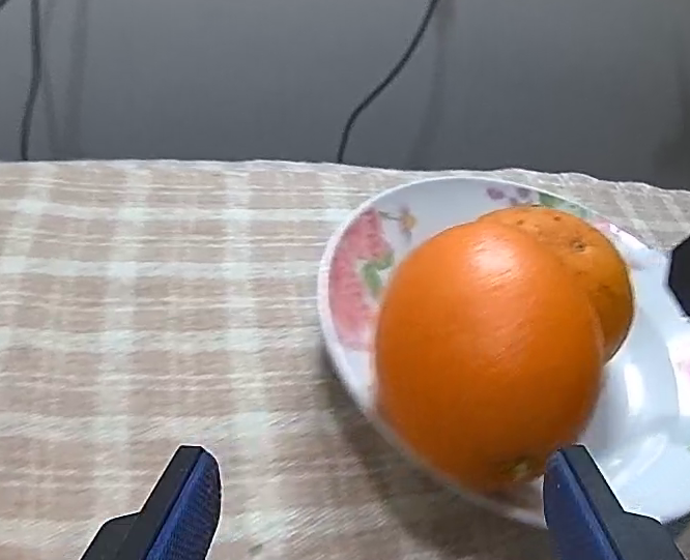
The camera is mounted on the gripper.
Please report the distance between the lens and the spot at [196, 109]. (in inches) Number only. 18.4
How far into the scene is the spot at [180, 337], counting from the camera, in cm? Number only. 23.6
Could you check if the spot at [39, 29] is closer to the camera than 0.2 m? nope
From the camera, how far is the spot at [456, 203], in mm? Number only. 287
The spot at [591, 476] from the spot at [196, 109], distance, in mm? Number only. 432
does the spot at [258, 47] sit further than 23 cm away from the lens yep
